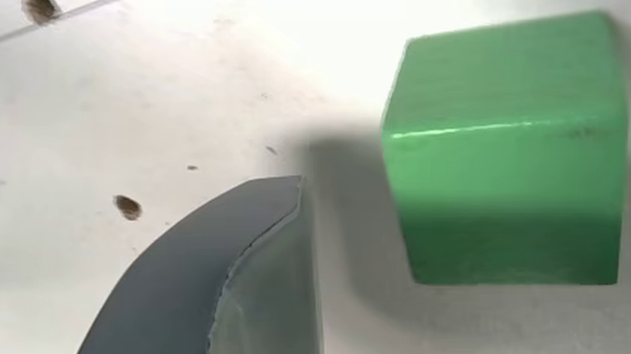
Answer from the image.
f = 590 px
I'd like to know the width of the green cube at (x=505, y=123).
Roughly 4 centimetres.
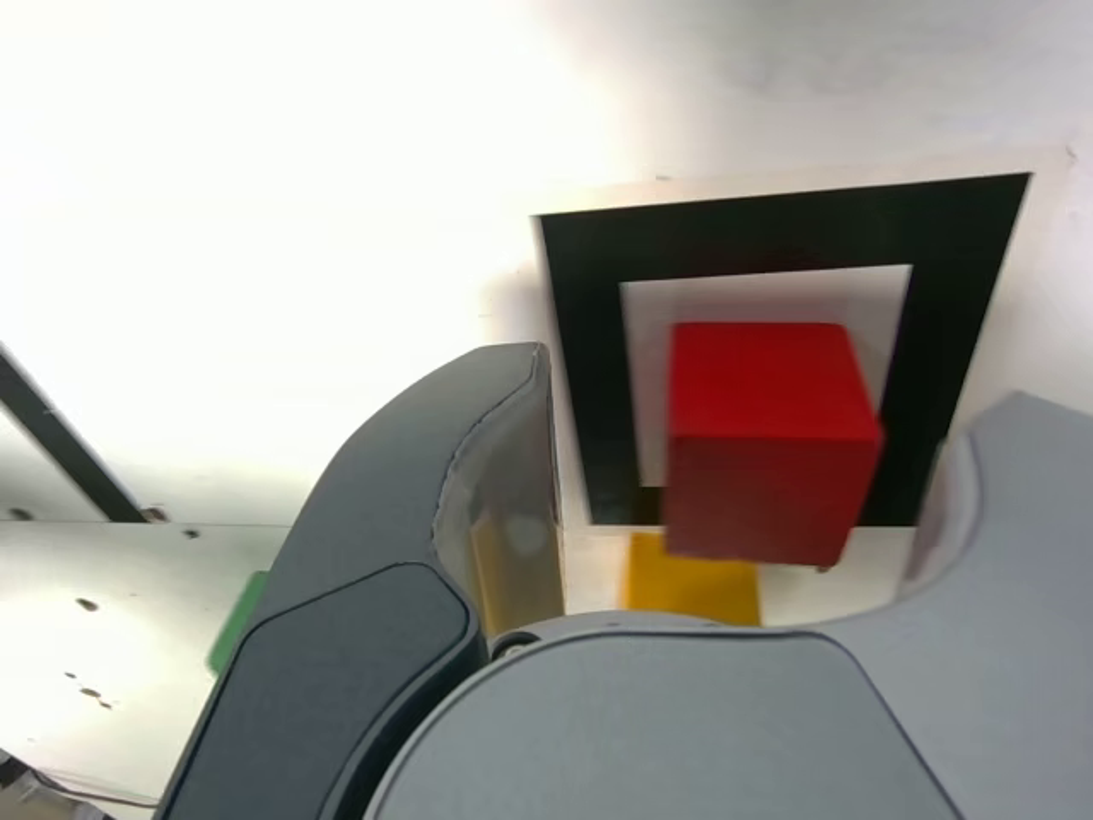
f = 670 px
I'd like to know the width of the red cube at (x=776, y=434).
Roughly 4 centimetres.
